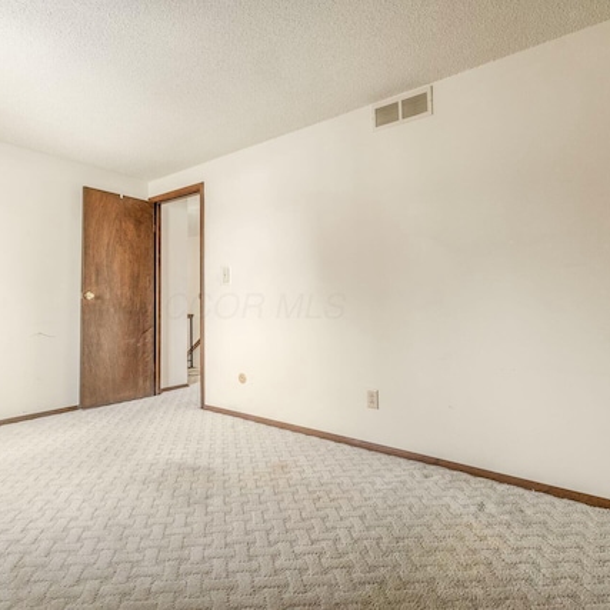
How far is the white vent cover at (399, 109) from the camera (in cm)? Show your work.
Endpoints: (373, 115), (432, 99)
True size ≈ 40.3 cm
Size in the image = √((432 − 373)² + (115 − 99)²) = 61 px
Focal length ≈ 370 px
Distance from the camera = focal length × true size ÷ size in the image = 370 × 40.3 ÷ 61 = 244.4 cm
